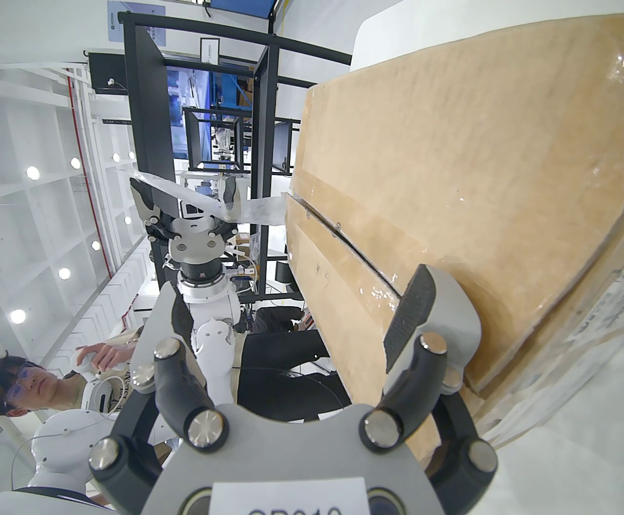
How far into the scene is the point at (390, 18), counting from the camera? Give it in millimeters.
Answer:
~359 millimeters
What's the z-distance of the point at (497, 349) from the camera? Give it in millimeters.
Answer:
~79 millimeters
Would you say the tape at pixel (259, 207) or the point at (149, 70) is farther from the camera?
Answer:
the point at (149, 70)
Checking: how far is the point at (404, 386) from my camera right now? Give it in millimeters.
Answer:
~65 millimeters
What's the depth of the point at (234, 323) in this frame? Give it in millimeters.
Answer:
~408 millimeters
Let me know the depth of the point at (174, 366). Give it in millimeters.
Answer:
~71 millimeters
